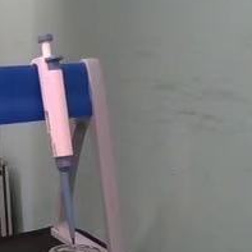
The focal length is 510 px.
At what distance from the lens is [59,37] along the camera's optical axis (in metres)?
1.365

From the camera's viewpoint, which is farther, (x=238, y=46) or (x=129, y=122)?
(x=129, y=122)

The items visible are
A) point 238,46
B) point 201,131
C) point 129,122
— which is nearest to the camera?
point 238,46

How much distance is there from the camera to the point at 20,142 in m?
1.645

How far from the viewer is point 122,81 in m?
1.157

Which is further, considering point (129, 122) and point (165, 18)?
point (129, 122)

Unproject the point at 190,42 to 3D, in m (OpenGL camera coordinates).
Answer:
(0.112, 0.149, -0.976)

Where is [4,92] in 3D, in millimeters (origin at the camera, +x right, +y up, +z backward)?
(-143, 39, -586)

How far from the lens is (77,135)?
0.698 meters

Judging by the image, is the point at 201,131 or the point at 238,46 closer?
the point at 238,46

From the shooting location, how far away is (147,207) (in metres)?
1.126

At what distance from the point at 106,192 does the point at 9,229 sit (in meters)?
1.184

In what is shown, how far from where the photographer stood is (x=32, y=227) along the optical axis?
65.11 inches

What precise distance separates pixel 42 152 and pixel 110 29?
51.2 cm

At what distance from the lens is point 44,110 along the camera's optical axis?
0.618 m

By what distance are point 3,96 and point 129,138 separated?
0.593m

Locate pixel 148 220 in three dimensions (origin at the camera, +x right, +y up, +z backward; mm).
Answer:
(50, -211, -1127)

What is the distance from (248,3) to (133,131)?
38.5 centimetres

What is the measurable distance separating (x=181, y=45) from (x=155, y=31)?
0.259 ft

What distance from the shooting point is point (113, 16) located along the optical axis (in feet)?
3.812

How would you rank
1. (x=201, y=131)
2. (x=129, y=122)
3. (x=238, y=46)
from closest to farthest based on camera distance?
(x=238, y=46)
(x=201, y=131)
(x=129, y=122)

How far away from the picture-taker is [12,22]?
158.8cm

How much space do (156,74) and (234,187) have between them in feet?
0.931
